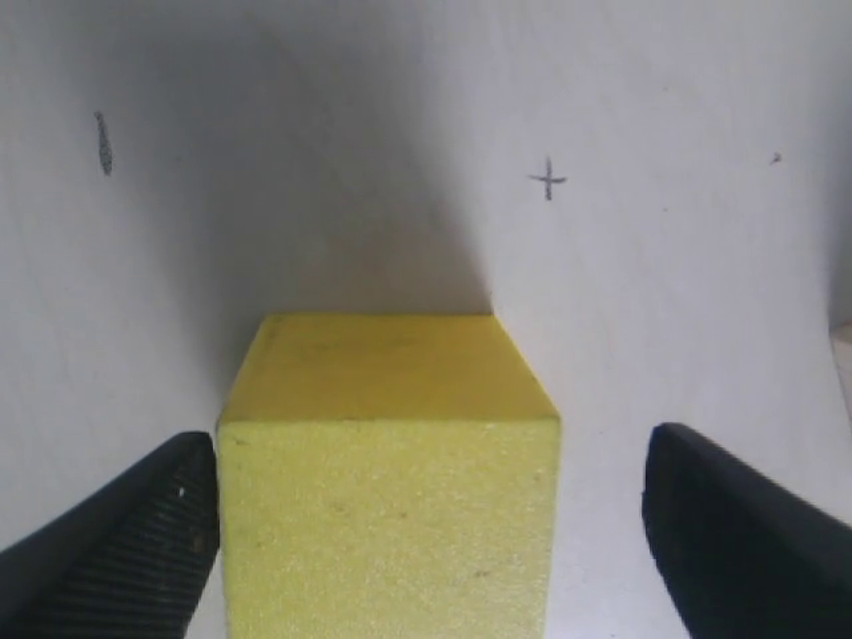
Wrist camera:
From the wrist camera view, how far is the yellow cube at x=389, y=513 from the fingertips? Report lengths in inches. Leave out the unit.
0.4
